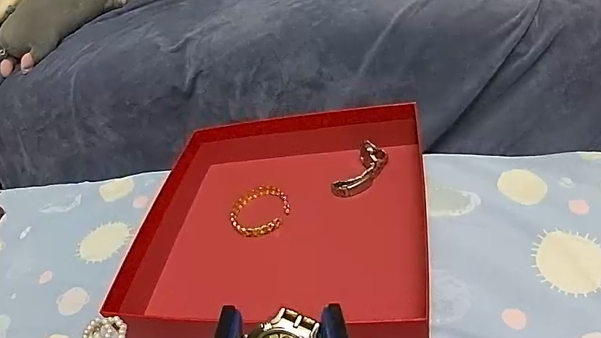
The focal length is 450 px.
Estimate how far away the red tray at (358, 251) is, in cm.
39.0
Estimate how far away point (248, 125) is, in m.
0.466
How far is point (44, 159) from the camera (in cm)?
111.7
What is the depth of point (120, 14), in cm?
115.7
